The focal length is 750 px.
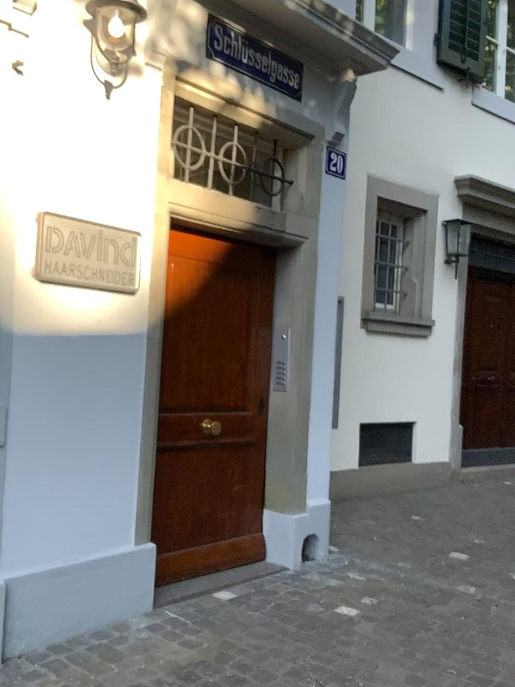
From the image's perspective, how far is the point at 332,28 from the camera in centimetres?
410

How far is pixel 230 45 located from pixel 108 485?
2300 millimetres

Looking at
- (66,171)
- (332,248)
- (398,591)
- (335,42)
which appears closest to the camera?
(66,171)

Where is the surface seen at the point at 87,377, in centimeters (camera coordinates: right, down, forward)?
(-74, 15, 322)

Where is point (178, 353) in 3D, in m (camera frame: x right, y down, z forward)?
(-0.42, 0.05, 3.94)

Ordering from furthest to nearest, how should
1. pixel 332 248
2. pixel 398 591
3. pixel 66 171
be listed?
pixel 332 248, pixel 398 591, pixel 66 171

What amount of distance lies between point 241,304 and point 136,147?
1203 millimetres

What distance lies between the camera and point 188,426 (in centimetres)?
400

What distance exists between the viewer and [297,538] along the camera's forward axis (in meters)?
4.29

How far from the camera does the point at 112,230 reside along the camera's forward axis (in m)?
3.26

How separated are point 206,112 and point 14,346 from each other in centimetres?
174

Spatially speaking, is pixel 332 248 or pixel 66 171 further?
pixel 332 248

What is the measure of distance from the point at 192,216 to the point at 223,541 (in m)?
1.81

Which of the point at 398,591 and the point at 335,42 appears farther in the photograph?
the point at 335,42

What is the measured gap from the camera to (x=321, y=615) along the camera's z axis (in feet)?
11.0

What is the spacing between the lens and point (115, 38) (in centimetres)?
325

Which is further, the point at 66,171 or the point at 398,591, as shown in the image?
the point at 398,591

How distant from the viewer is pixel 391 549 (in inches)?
175

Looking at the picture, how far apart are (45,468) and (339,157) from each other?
265 cm

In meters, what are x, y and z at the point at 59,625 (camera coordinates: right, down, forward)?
(-0.82, 1.17, 3.07)

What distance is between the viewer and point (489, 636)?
3.25 metres

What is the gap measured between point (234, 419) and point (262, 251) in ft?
3.24

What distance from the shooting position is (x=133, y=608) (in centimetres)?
336
